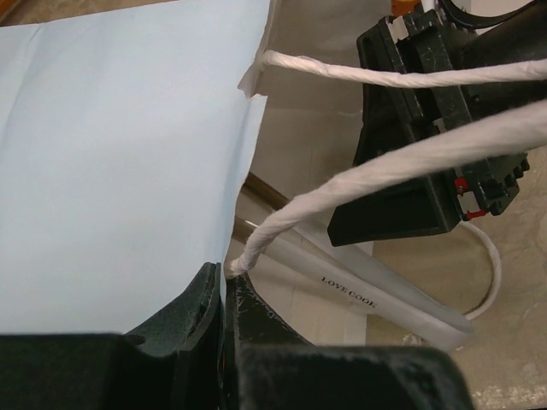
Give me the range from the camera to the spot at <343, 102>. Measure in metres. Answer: 0.306 meters
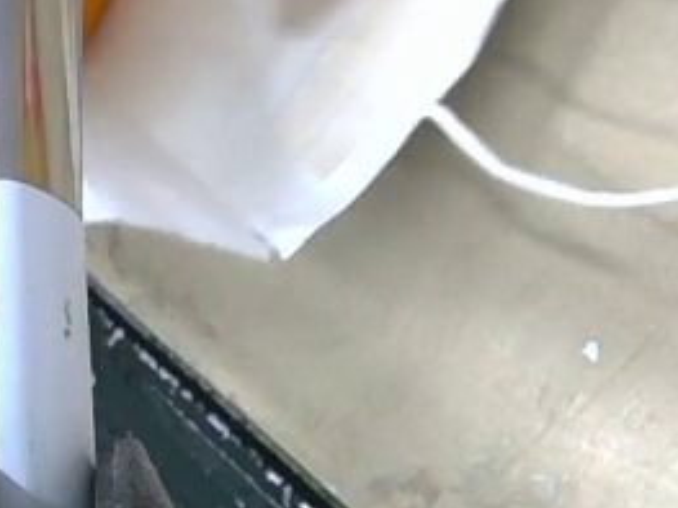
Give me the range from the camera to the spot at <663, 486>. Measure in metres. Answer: 0.338 meters
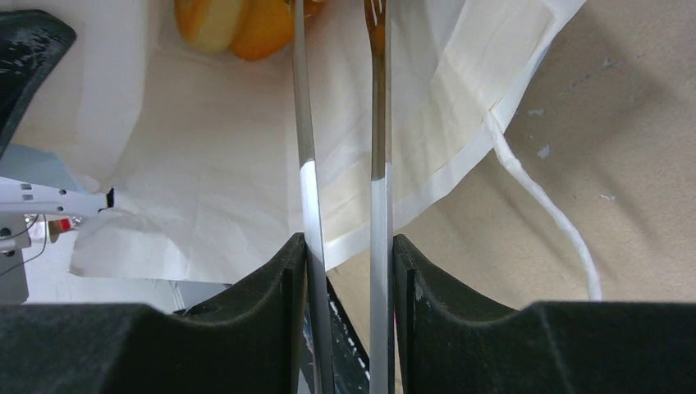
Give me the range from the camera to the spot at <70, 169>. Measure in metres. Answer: 0.171 meters
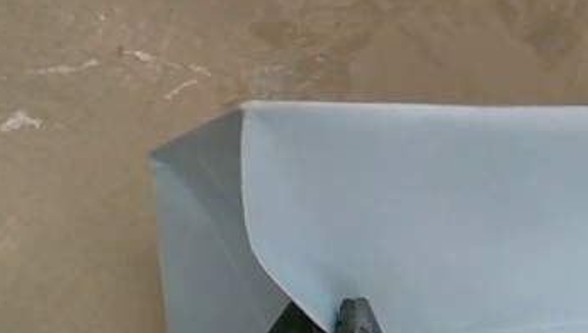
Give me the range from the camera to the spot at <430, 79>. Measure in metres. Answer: 0.324 meters
